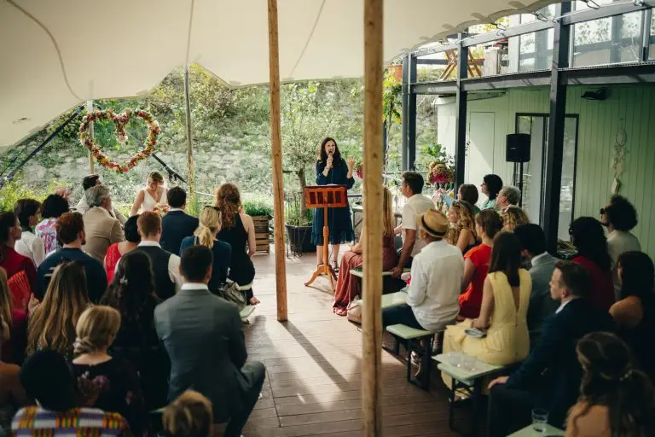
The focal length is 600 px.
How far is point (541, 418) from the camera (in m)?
3.068
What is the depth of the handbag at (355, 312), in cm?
626.2
